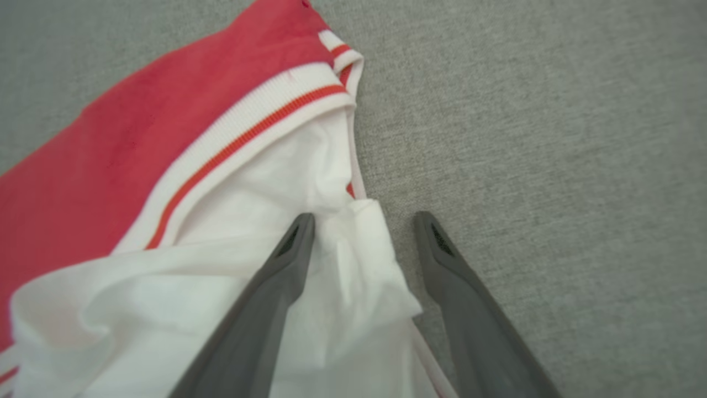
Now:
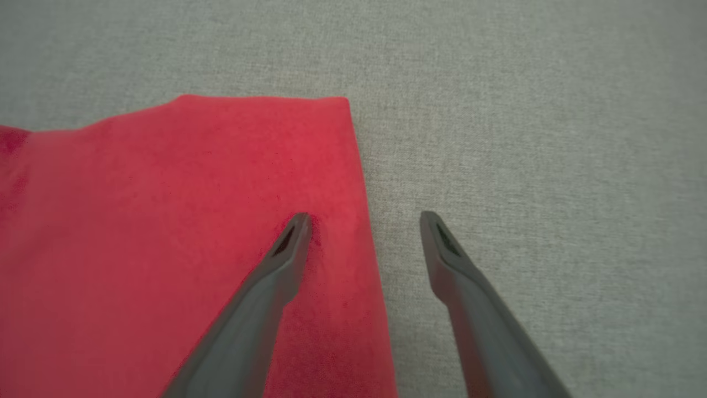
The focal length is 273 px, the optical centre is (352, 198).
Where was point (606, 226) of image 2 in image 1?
[527, 119]
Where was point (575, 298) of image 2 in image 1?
[501, 231]
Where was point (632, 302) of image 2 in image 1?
[589, 211]
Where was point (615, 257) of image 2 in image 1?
[549, 157]
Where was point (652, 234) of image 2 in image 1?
[599, 107]
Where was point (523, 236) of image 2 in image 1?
[411, 172]
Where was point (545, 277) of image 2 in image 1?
[452, 216]
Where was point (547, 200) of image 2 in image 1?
[435, 113]
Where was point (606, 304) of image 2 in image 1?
[550, 225]
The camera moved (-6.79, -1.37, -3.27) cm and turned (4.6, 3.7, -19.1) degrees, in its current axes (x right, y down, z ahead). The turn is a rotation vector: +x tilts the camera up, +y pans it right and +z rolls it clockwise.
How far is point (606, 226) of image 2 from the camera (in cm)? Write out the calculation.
Same point in image 1: (527, 119)
Lens distortion: too large to triangulate
Depth by eye: about 13.4 cm
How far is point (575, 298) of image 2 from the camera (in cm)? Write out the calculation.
Same point in image 1: (501, 231)
Lens distortion: small
Without the rotation = (501, 231) rotated by (-4.6, -3.7, 19.1) degrees = (460, 296)
Parallax in x = 460 - 575 = -115 px
Pixels from centre = 460 - 352 = 108 px
Depth = (focal length * move right - pixels from centre * move ahead) / parallax = (273 * (-6.79) - 108 * (-3.27)) / (-115) = (-1853.67 - (-353.16)) / (-115) = -1500.51 / (-115) = 13.0 cm
